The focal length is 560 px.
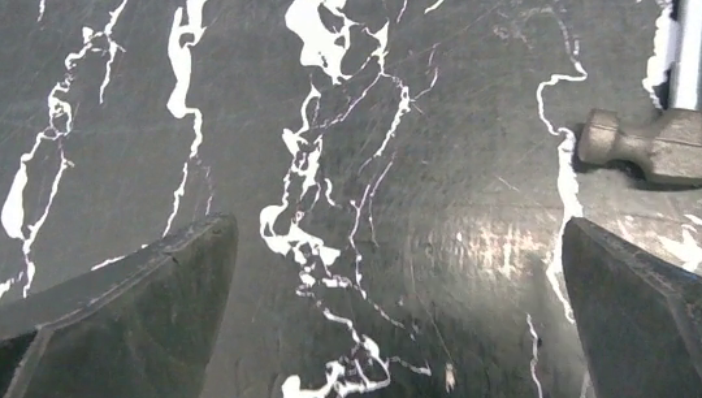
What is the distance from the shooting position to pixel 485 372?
0.576 ft

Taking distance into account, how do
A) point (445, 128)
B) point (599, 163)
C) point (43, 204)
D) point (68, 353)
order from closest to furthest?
point (68, 353) → point (599, 163) → point (445, 128) → point (43, 204)

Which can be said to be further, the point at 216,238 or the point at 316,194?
the point at 316,194

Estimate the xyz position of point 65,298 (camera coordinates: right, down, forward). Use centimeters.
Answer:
(-4.4, 1.5, 9.4)

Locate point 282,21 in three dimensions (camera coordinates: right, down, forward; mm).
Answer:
(-26, -68, 213)

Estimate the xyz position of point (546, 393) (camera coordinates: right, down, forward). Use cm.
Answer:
(6.0, 6.0, 17.1)

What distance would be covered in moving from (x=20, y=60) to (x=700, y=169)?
252 millimetres

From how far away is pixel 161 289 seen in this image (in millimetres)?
112

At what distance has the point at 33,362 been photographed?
0.075m

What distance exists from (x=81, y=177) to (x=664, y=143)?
202mm

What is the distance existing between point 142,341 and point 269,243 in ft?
0.307

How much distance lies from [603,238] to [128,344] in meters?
0.096

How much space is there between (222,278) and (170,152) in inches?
3.18

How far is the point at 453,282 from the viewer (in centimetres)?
18.3

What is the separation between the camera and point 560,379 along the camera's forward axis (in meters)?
0.171

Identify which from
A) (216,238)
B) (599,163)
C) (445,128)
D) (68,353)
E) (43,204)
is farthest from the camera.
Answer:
(43,204)

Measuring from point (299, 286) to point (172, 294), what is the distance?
3.11 inches

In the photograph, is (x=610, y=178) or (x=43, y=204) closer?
(x=610, y=178)

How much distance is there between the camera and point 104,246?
209 mm

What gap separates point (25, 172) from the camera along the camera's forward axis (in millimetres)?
221

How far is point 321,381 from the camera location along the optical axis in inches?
7.28

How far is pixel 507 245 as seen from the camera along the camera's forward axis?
0.181 metres
